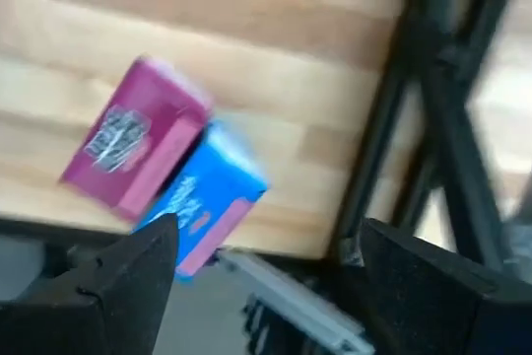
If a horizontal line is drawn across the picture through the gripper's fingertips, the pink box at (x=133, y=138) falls above it.
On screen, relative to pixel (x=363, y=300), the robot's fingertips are higher.
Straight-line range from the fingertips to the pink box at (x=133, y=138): 8 centimeters.
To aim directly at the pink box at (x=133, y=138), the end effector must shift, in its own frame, up.
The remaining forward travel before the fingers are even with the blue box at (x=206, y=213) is 5 centimeters.
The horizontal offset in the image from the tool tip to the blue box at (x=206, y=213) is 3 centimeters to the left.
